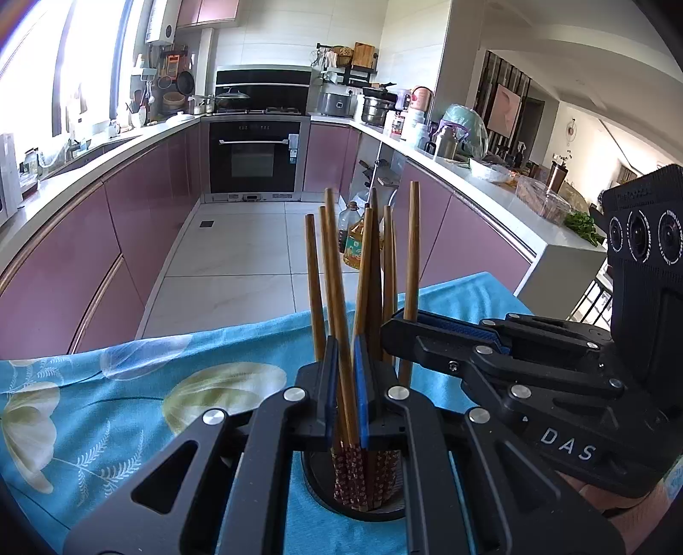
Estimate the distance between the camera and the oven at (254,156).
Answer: That's 1.94 m.
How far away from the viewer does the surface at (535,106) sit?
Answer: Roughly 2.67 m from the viewpoint.
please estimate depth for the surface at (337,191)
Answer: Close to 2.34 m.
